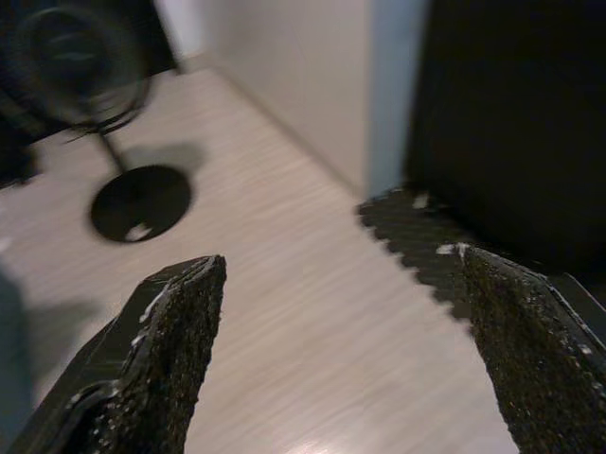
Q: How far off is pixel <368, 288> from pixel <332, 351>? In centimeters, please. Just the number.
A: 17.0
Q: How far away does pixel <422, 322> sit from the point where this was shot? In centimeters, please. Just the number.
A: 85.4
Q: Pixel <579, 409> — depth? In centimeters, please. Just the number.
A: 6.0
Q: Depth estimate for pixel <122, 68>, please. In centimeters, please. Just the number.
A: 87.6
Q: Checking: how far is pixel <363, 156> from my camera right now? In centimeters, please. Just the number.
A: 96.3
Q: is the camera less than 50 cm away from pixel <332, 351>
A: no
